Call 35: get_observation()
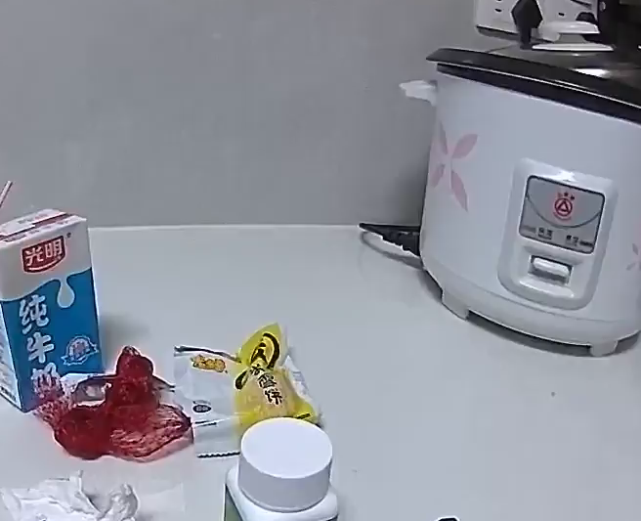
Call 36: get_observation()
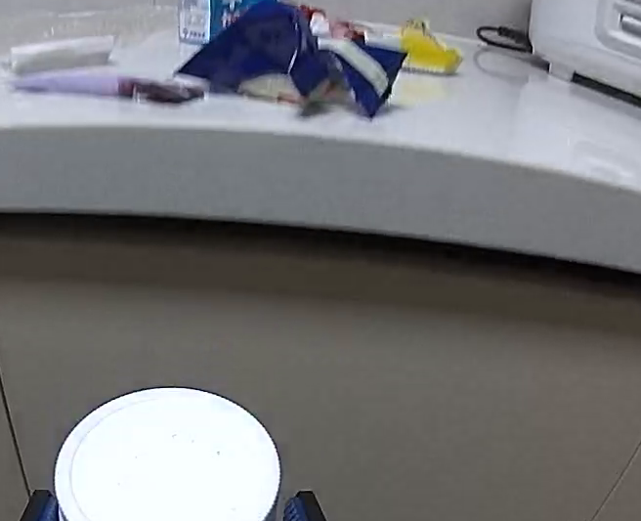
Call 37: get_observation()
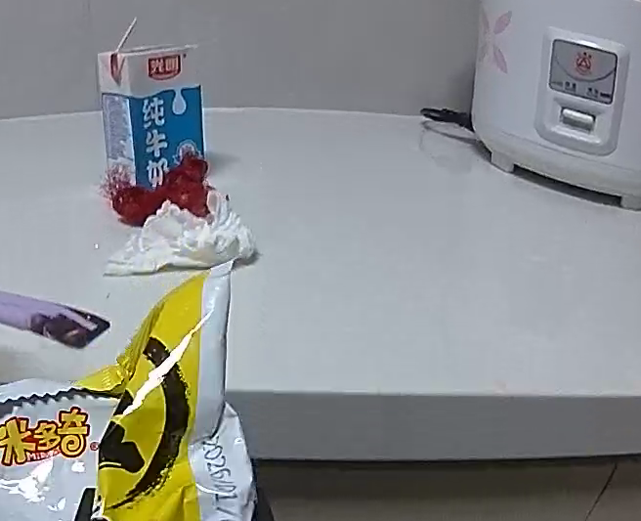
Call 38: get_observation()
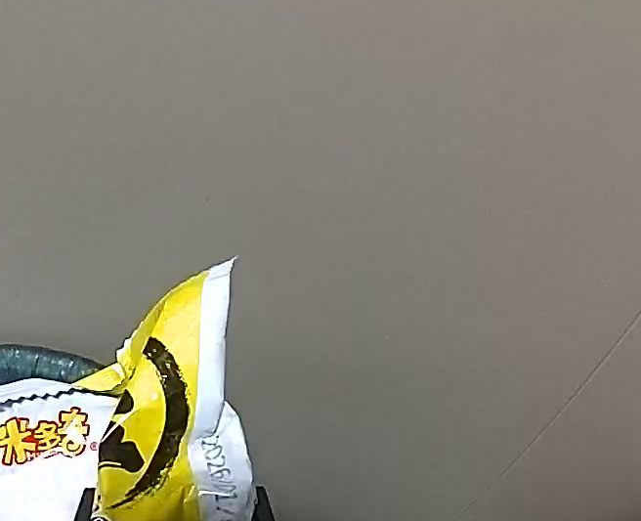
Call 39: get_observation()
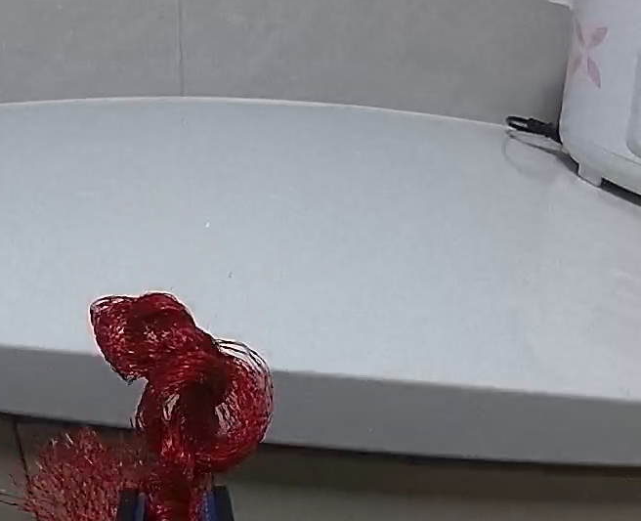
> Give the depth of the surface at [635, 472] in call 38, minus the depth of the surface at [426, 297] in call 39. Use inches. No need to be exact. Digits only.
8
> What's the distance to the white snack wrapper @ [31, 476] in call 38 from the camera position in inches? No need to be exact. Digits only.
5
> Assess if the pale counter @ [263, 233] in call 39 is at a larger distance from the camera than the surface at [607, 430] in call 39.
Yes.
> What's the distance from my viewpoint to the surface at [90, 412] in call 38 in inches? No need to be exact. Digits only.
5
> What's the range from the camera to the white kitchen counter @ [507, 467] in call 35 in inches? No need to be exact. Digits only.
13
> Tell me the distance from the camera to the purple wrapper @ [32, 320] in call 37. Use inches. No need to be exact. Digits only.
10
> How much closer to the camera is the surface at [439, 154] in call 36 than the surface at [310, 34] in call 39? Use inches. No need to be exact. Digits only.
18
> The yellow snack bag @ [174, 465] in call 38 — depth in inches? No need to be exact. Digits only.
4
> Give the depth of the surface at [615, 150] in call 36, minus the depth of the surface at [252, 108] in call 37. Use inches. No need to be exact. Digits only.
-17
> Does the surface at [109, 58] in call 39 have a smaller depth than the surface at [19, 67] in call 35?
No.
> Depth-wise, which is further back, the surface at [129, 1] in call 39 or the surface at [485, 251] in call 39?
surface at [129, 1] in call 39
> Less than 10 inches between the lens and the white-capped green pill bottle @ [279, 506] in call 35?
Yes.
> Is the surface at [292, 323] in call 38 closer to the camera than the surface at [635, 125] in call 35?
Yes.
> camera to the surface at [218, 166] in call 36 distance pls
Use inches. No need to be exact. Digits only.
9
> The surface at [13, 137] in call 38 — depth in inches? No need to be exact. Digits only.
8
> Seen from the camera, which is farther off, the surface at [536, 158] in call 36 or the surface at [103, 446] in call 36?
surface at [536, 158] in call 36
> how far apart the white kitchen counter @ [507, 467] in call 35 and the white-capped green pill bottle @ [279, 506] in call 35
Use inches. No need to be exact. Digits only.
7
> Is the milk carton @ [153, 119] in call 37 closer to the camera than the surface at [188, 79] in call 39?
Yes.
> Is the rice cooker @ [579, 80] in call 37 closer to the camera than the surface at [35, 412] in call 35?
No.
